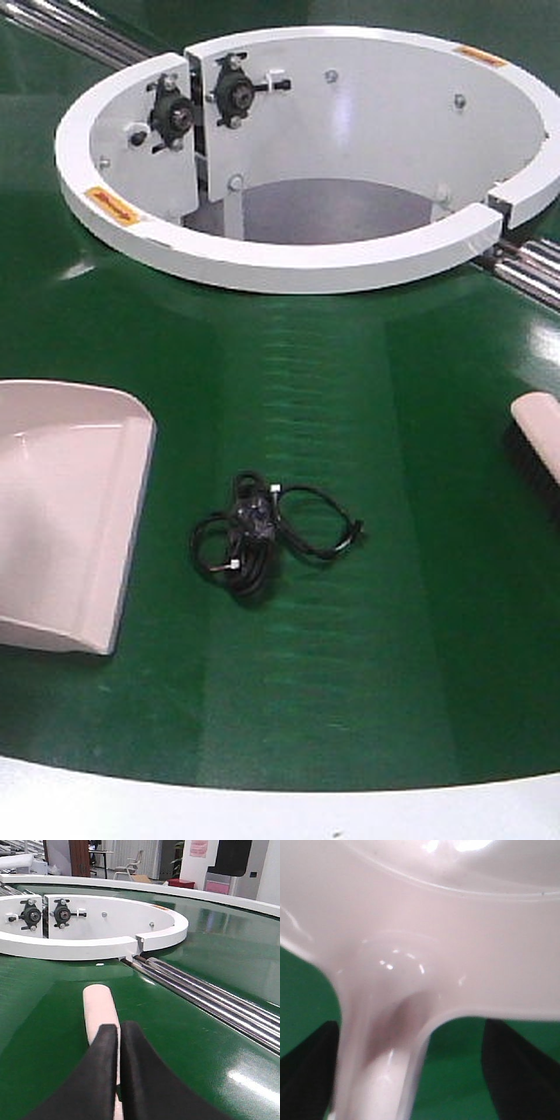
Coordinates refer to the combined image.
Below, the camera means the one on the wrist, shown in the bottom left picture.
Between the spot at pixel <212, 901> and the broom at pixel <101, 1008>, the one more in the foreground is the broom at pixel <101, 1008>.
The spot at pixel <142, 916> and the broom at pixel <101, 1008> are 79.2cm apart.
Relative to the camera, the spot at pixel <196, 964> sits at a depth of 75.2cm.
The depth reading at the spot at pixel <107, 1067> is 8.6cm.
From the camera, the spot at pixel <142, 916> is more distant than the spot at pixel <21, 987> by 59.6cm.
